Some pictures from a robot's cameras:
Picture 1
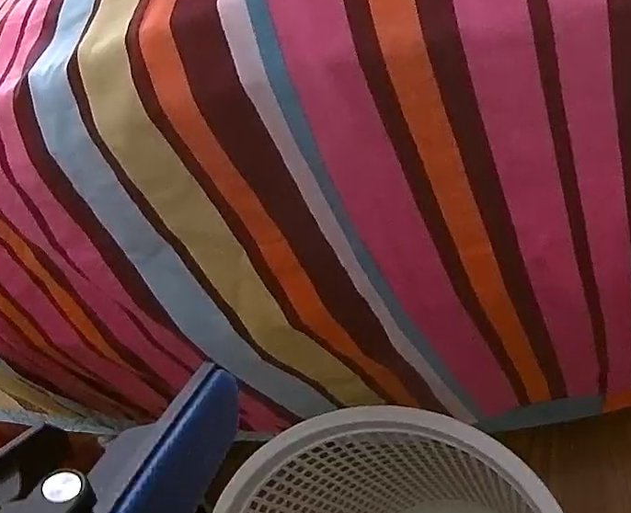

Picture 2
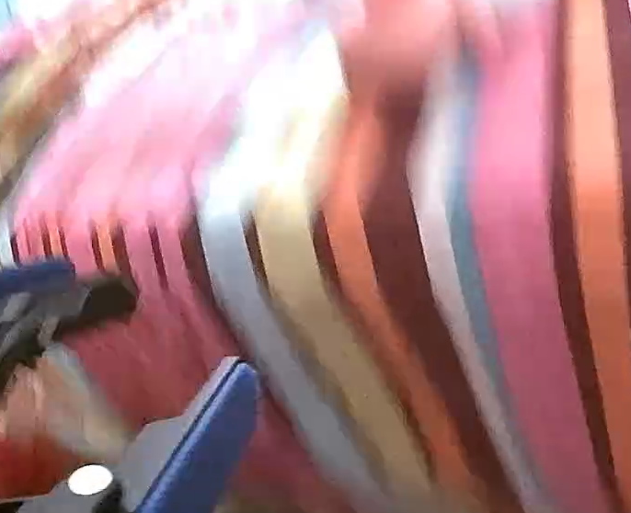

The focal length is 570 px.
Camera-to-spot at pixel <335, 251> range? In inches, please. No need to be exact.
9
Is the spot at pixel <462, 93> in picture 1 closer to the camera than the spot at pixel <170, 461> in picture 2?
no
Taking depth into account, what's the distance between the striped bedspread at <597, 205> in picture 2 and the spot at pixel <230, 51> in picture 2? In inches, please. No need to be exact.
13
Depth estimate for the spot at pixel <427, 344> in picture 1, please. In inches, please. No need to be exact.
12
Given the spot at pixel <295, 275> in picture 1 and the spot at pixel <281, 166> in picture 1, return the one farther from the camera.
spot at pixel <295, 275> in picture 1
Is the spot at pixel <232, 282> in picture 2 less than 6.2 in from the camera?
no
